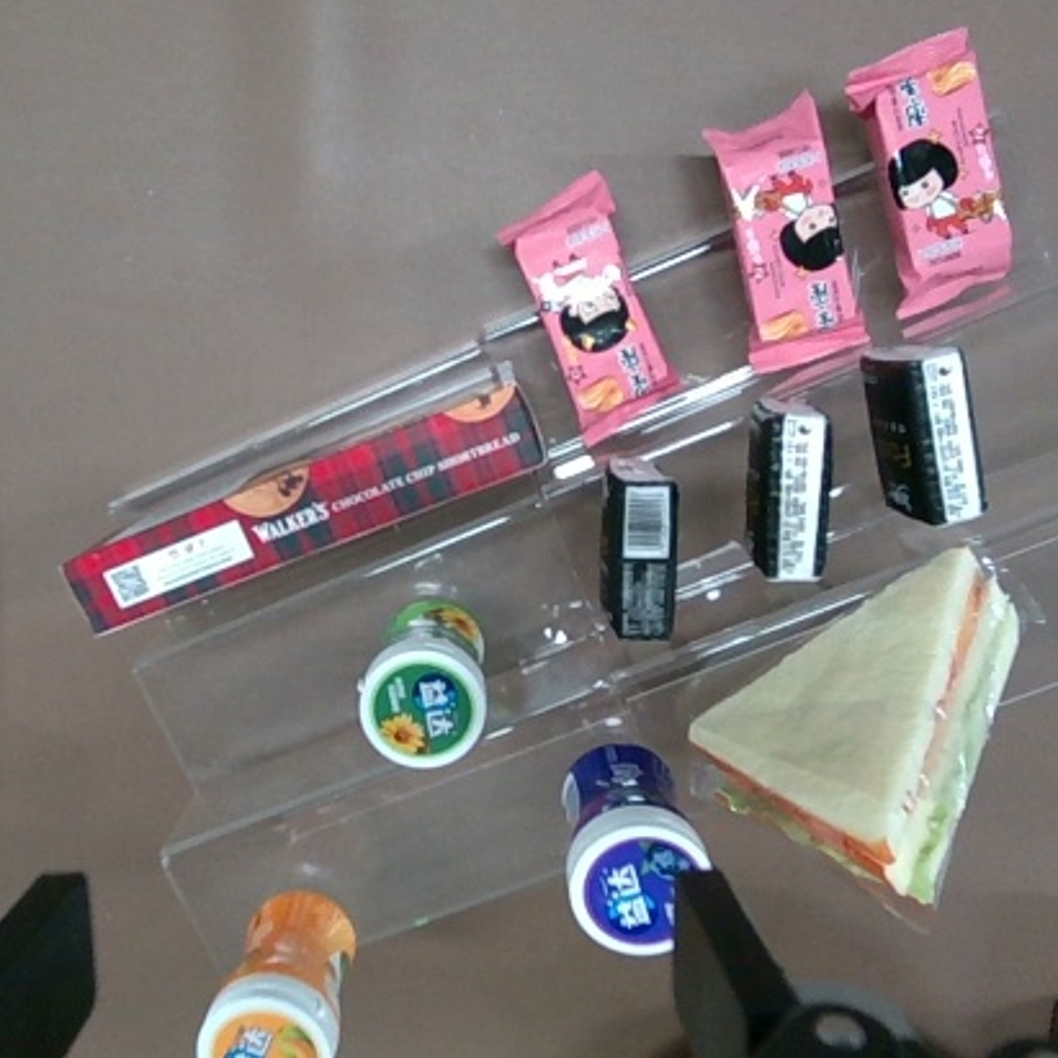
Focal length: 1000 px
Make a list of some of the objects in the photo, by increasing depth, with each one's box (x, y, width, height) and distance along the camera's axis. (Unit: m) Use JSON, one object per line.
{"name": "wrapped sandwich", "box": [690, 548, 329, 358], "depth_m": 0.363}
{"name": "black small box", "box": [862, 348, 124, 177], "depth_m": 0.415}
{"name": "black small box", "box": [747, 399, 84, 183], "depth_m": 0.427}
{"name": "black small box", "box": [600, 458, 80, 183], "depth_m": 0.431}
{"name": "pink snack packet", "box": [847, 28, 165, 291], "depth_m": 0.461}
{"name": "pink snack packet", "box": [705, 93, 165, 280], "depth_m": 0.471}
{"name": "red plaid cookie box", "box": [64, 384, 479, 249], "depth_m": 0.472}
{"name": "pink snack packet", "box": [497, 172, 183, 273], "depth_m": 0.484}

